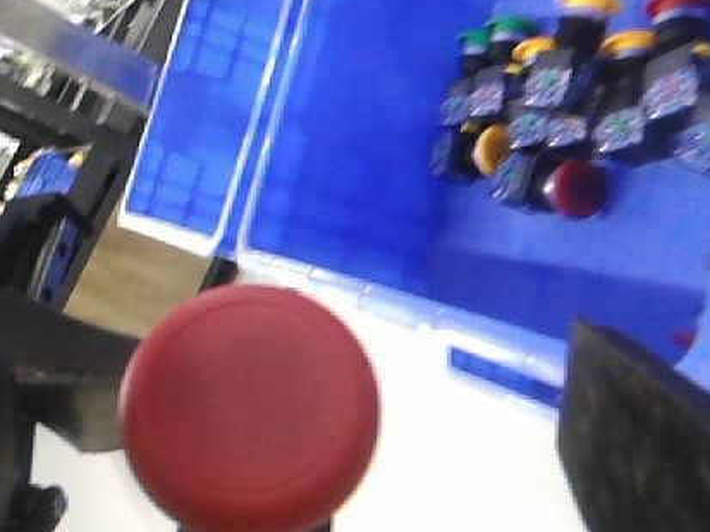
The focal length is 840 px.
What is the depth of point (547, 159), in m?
0.551
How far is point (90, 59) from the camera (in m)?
1.044
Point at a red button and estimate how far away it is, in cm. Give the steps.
Position in the image: (250, 393)
Opposite edges: (165, 510), (334, 317)
Apparent size = √((334 - 165)² + (510 - 317)²) = 257 px
Real size ≈ 3.5 cm
Distance = focal length × real size / apparent size = 840 × 3.5 / 257 = 11.4 cm
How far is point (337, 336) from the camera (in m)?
0.124
